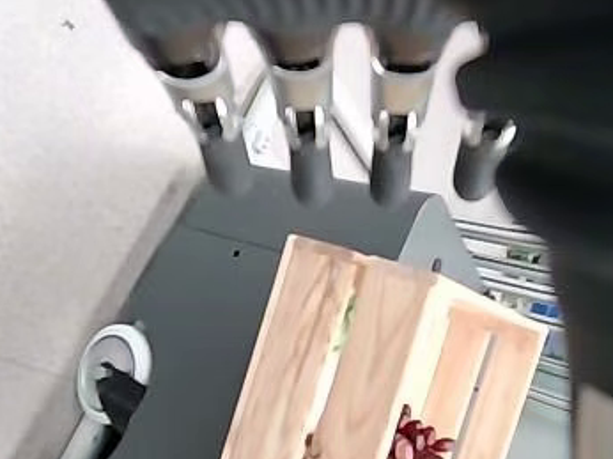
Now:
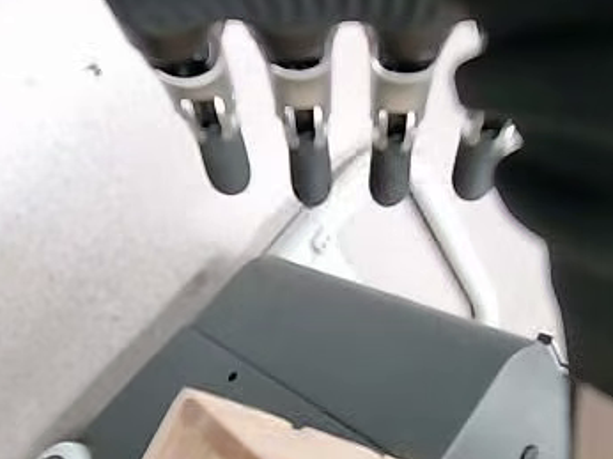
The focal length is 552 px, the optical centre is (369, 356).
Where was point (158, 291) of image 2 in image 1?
[144, 204]
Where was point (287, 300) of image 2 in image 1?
[256, 195]
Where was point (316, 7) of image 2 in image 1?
on the gripper
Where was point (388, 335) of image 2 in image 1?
[340, 207]
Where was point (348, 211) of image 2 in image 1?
[270, 119]
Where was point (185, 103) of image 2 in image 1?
on the gripper
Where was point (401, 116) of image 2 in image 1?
on the gripper
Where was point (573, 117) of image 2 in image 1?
on the gripper
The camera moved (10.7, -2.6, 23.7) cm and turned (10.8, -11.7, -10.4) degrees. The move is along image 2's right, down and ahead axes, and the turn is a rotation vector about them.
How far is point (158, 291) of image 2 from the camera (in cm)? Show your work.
In image 1: (144, 204)
Lens distortion: small
Without the rotation = (144, 204) rotated by (-10.8, 11.7, 10.4) degrees = (291, 292)
Disparity in x = 291 - 158 = 133 px
Pixels from centre = 291 - 369 = -78 px
Depth = (focal length * move right - pixels from centre * move ahead) / disparity = (552 * 10.7 - (-78) * 23.7) / 133 = (5906.4 - (-1848.6)) / 133 = 7755 / 133 = 58.3 cm
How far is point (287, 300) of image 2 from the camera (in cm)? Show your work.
In image 1: (256, 195)
Lens distortion: small
Without the rotation = (256, 195) rotated by (-10.8, 11.7, 10.4) degrees = (392, 298)
Disparity in x = 392 - 287 = 105 px
Pixels from centre = 392 - 369 = 23 px
Depth = (focal length * move right - pixels from centre * move ahead) / disparity = (552 * 10.7 - 23 * 23.7) / 105 = (5906.4 - 545.1) / 105 = 5361.3 / 105 = 51.1 cm
